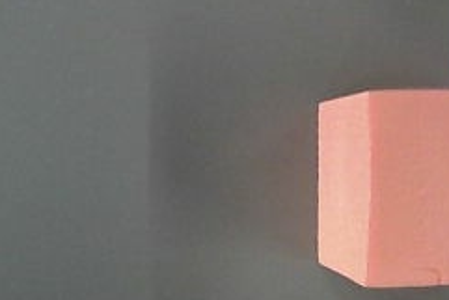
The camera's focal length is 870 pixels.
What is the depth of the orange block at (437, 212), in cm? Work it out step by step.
Real size ≈ 6.0 cm
Endpoints: (437, 90), (437, 284)
Size in pixels = 284 - 90 = 194 px
Distance from the camera = focal length · real size / size in pixels = 870 · 6.0 / 194 = 26.9 cm
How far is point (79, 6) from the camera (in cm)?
32.1
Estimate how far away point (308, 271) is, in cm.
33.0
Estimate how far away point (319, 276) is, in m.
0.330
